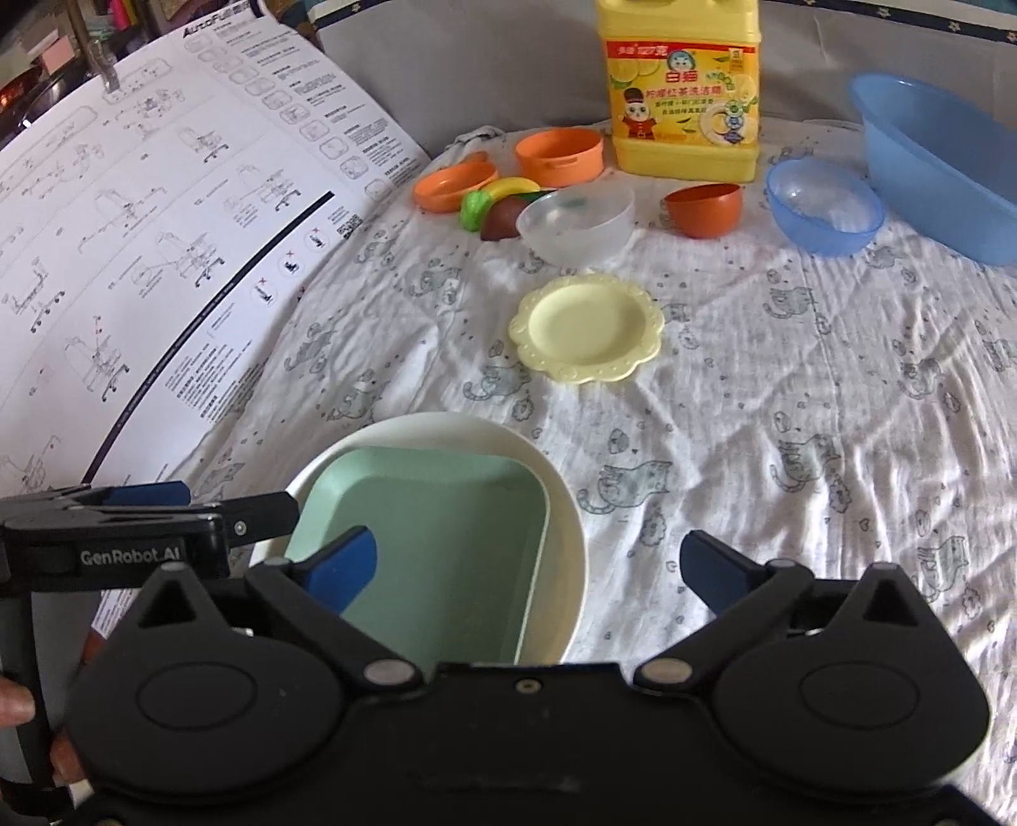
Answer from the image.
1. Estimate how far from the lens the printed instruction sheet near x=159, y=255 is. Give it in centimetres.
36 centimetres from the camera.
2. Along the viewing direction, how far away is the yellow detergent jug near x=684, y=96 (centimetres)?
The yellow detergent jug near x=684, y=96 sits about 34 centimetres away.
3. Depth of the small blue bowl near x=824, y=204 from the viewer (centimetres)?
That's 34 centimetres.
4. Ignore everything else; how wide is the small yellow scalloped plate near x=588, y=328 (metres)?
About 0.10 metres.
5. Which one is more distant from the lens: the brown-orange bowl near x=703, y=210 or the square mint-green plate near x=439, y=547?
The brown-orange bowl is the more distant one.
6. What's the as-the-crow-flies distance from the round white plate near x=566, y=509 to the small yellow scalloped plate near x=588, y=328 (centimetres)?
I'd say 14 centimetres.
